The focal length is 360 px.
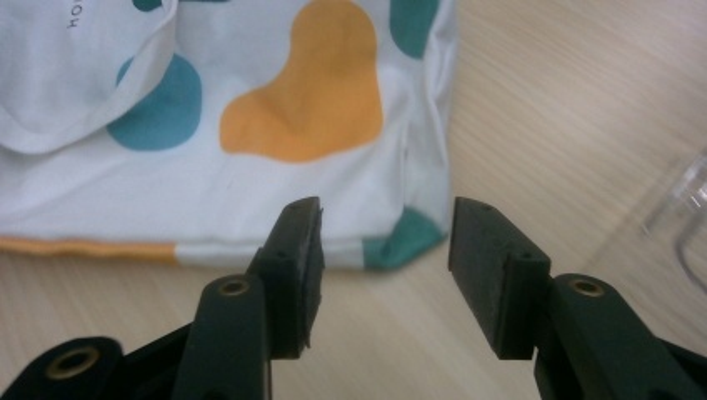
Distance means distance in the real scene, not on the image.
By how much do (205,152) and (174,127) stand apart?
0.090 feet

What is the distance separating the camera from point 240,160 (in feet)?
0.709

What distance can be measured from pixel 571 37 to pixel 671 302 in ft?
0.677

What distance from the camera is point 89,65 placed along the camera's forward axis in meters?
0.228

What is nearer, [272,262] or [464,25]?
[272,262]

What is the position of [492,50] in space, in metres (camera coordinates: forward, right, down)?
(0.274, 0.106, -0.114)

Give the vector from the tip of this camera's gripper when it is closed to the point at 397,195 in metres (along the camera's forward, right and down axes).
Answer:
(0.099, 0.017, -0.009)

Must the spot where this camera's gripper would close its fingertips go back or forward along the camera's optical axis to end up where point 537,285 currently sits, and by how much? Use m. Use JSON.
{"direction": "back", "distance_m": 0.042}

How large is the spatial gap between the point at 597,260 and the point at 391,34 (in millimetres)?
194

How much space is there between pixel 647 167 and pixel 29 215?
1.197 ft

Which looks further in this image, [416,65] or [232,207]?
[416,65]

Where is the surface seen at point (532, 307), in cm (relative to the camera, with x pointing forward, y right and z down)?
(7.1, 3.6, 2.1)

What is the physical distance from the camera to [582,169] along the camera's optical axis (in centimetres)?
22.5

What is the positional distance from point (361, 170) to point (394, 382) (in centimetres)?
11.4

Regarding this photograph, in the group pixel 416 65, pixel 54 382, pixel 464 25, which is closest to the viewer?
pixel 54 382

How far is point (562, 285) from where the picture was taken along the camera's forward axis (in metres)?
0.067

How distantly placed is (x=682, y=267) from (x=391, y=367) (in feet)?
0.553

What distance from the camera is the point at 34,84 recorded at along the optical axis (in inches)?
8.76

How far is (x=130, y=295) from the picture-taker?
0.184m

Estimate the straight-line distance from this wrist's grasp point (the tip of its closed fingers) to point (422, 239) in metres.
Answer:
0.094

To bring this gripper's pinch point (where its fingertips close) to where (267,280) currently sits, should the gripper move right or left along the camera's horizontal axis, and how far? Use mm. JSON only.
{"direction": "left", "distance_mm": 25}

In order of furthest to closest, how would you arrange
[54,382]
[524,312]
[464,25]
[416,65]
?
[464,25] > [416,65] > [524,312] > [54,382]

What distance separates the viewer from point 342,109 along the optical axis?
0.232 metres

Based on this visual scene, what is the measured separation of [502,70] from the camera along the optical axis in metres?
0.265

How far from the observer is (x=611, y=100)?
253 mm

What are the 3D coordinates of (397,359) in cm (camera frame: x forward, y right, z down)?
(17.2, 2.1, 7.6)

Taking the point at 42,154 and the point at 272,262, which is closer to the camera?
the point at 272,262
